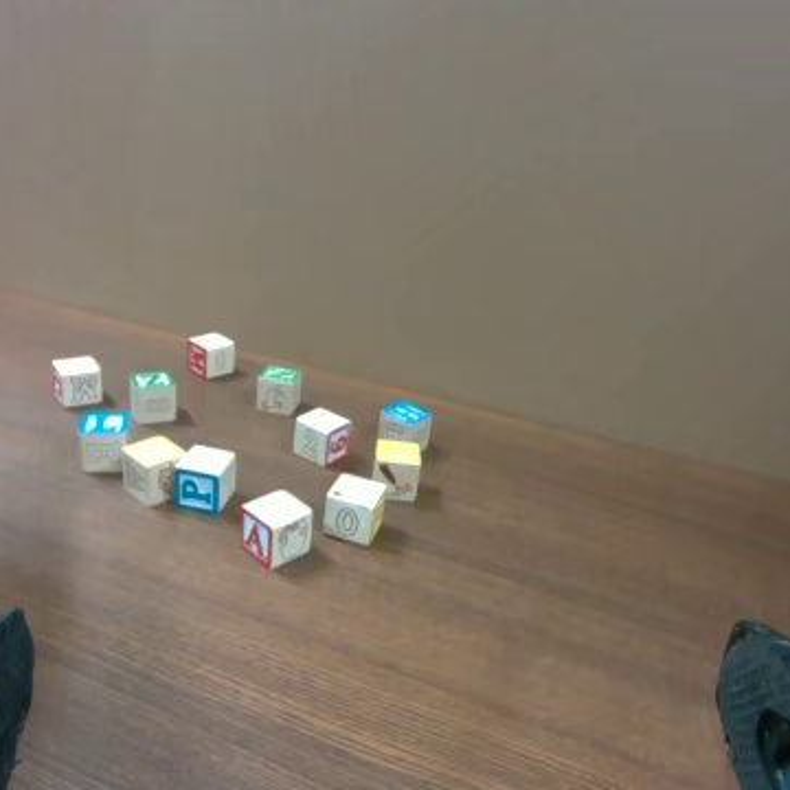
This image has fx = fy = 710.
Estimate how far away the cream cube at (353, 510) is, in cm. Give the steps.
Actual span: about 3.7 cm
Endpoints: (346, 538), (362, 479)
Span in pixels = sqrt((362 - 346)^2 + (538 - 479)^2) = 61 px
Distance from the camera = focal length * actual span / span in pixels = 710 * 3.7 / 61 = 43.1 cm
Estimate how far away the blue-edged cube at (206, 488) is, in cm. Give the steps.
Actual span: about 4.1 cm
Endpoints: (206, 446), (206, 512)
Span in pixels = 512 - 446 = 66 px
Distance from the camera = focal length * actual span / span in pixels = 710 * 4.1 / 66 = 44.1 cm
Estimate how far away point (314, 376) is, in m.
0.664
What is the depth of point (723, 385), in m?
0.568
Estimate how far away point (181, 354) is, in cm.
67.4
